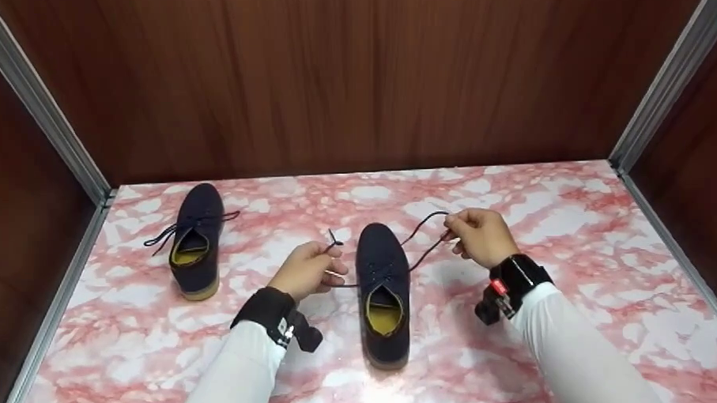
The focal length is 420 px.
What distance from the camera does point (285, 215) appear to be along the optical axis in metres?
0.864

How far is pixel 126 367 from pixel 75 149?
1.529ft

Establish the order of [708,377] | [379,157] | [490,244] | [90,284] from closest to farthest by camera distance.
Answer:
1. [490,244]
2. [708,377]
3. [90,284]
4. [379,157]

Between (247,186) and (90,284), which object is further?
(247,186)

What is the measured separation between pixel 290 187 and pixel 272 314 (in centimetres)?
41.8

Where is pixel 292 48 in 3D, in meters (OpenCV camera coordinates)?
(-0.120, -0.275, 0.727)

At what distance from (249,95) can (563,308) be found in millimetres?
628

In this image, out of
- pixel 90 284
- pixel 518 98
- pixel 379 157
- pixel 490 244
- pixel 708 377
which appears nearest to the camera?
pixel 490 244

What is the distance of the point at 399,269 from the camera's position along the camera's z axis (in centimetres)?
70.7

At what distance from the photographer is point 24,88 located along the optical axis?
689 millimetres

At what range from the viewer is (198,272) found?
71.6 cm

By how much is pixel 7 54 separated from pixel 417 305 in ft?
2.659

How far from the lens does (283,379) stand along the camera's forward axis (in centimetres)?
65.4

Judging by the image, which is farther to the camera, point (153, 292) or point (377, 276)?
point (153, 292)

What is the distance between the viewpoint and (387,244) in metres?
0.764

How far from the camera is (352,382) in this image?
0.654 m

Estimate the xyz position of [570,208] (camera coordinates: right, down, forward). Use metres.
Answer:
(0.426, 0.013, 0.877)

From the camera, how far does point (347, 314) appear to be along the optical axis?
0.728 m

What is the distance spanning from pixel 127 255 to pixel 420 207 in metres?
0.597

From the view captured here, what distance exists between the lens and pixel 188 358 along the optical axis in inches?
26.38

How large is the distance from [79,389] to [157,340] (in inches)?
5.01

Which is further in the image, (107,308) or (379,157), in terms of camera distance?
(379,157)

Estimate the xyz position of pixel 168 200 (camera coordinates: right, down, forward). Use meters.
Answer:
(-0.423, -0.002, 0.898)
